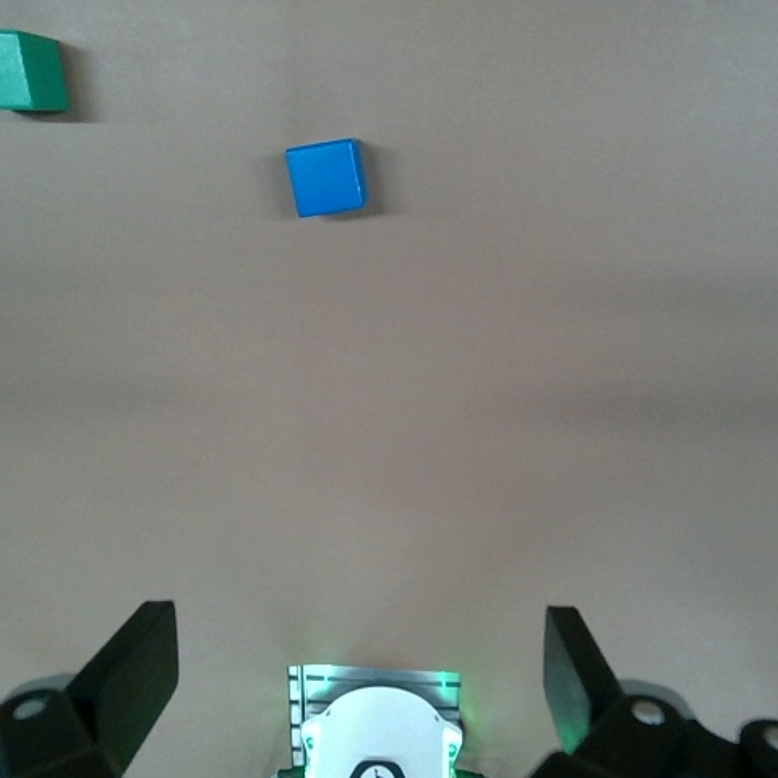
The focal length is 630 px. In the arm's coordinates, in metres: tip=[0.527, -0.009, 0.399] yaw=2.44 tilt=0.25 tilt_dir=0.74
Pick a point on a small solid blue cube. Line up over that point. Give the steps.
Small solid blue cube: pixel (328, 177)
Spot straight below the gripper: (406, 293)
Gap right in the image ≈ -0.054 m
Gap up in the image ≈ 0.097 m
Image right, in the arm's axes = (cos(yaw), sin(yaw)) = (cos(2.44), sin(2.44)) = (-0.764, 0.645)
Image up, in the arm's axes = (-sin(yaw), cos(yaw)) = (-0.645, -0.764)
Move = gap right × image right + gap up × image up = -0.054 × (-0.764, 0.645) + 0.097 × (-0.645, -0.764) = (-0.021, -0.109) m
Goal = tip + move = (0.527, -0.009) + (-0.021, -0.109) = (0.506, -0.118) m
Distance to move = √((-0.021)² + (-0.109)²) = 0.111 m
Lined up before the move (within 0.02 m)? 0.111 ≥ 0.02, so no
